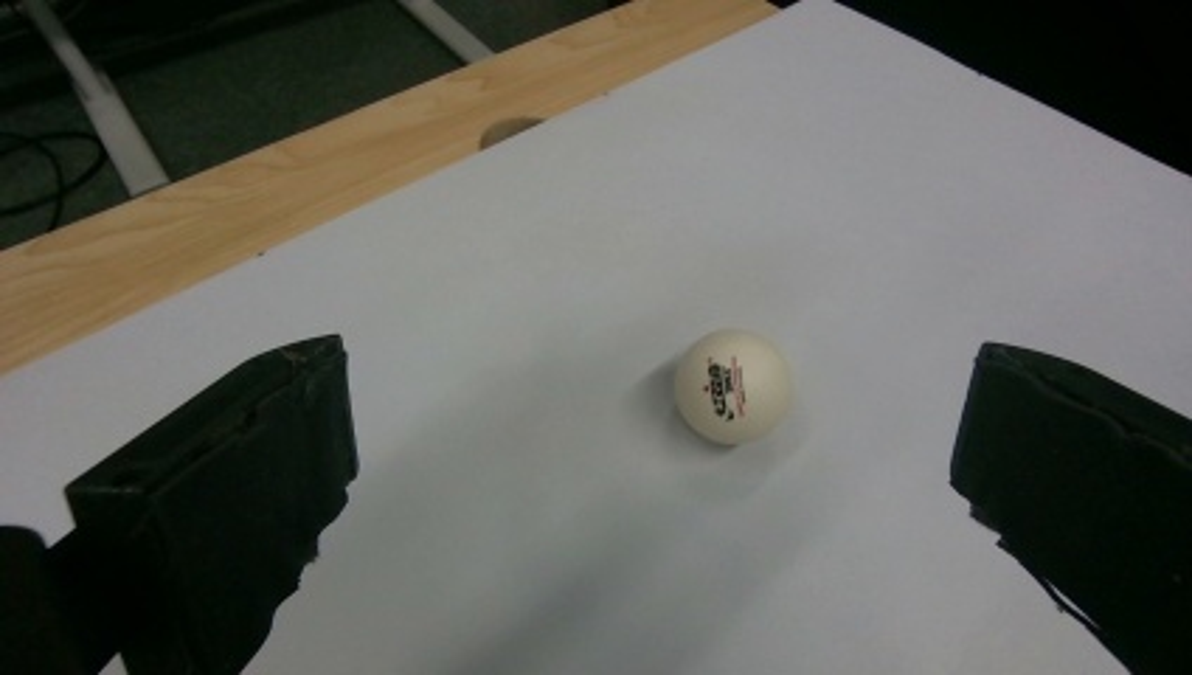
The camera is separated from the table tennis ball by 7.7 inches.
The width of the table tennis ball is 1.5 inches.
